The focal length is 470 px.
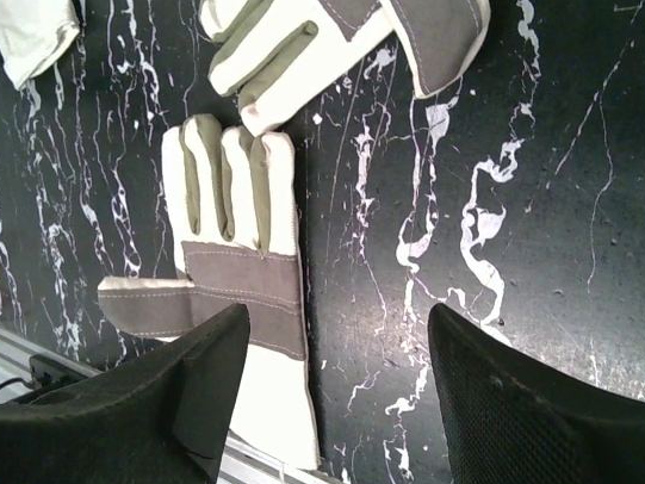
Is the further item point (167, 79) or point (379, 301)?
point (167, 79)

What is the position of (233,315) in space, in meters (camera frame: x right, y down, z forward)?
(-0.025, 0.020, 0.130)

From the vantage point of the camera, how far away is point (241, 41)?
11.90 inches

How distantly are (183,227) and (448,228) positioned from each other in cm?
21.5

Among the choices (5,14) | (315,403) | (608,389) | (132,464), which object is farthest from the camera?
(5,14)

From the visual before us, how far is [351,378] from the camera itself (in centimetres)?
31.6

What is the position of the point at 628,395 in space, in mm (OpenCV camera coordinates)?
(149, 75, 217)

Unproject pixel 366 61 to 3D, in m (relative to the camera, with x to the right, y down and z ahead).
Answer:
(0.026, -0.104, 0.269)

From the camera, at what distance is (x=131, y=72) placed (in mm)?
395

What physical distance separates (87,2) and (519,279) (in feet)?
1.37

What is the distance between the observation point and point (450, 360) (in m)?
0.12

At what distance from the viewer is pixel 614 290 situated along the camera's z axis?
0.21 meters

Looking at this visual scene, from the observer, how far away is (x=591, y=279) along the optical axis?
0.717 feet

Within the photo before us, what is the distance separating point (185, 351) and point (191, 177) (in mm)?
275

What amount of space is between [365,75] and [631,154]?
0.474 ft

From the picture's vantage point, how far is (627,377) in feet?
0.71

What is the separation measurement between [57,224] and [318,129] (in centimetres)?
36.1

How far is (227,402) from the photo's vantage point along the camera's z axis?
0.12 meters

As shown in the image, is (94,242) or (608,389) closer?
(608,389)

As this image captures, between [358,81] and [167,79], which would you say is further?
[167,79]

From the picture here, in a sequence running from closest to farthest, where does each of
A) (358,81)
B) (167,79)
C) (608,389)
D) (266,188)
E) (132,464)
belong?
(132,464) < (608,389) < (358,81) < (266,188) < (167,79)

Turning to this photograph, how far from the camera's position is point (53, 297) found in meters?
0.55

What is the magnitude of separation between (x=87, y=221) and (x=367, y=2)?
1.182 feet
